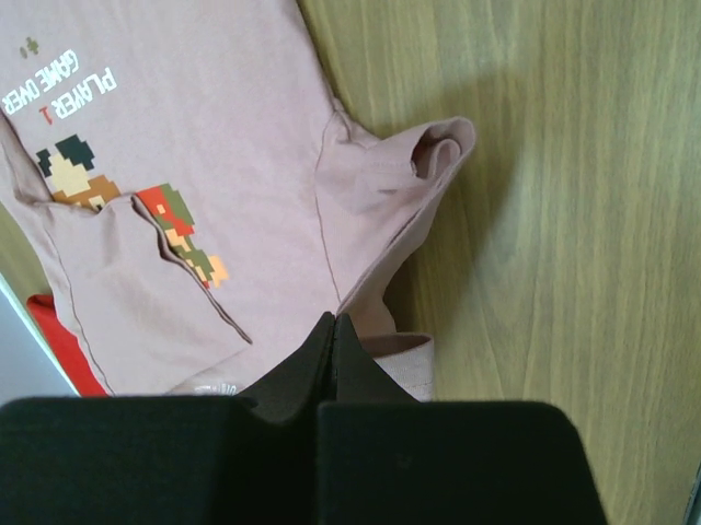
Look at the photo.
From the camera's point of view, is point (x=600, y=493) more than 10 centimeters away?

yes

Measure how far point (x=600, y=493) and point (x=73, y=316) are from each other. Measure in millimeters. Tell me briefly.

The distance from point (x=600, y=493) to point (x=73, y=316) is 489 millimeters.

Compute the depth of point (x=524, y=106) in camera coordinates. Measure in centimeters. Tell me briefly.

From the viewpoint of this photo, point (x=524, y=106) is 19.8 centimeters away.

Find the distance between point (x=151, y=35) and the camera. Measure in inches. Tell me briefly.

Measured from the camera, point (x=151, y=35) is 10.2 inches away.

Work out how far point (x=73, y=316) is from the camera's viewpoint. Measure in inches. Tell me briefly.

The estimated depth of point (x=73, y=316) from the camera is 17.0 inches.

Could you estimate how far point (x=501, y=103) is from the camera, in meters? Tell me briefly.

The distance from the camera to point (x=501, y=103) is 0.201 meters.

